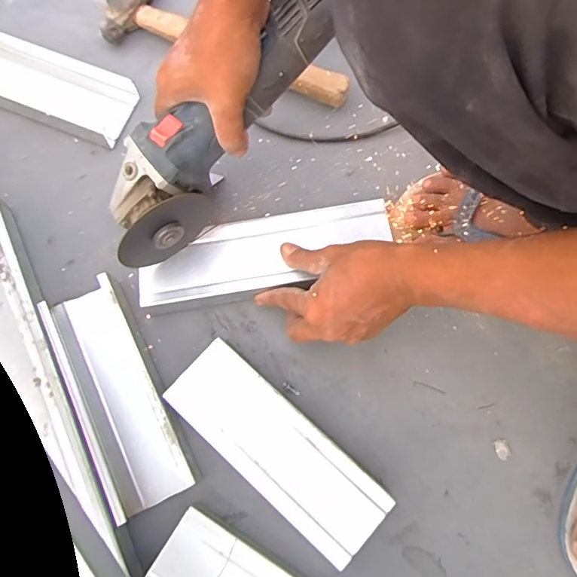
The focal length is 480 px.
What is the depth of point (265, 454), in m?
0.42
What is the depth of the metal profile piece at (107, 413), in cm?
45.3
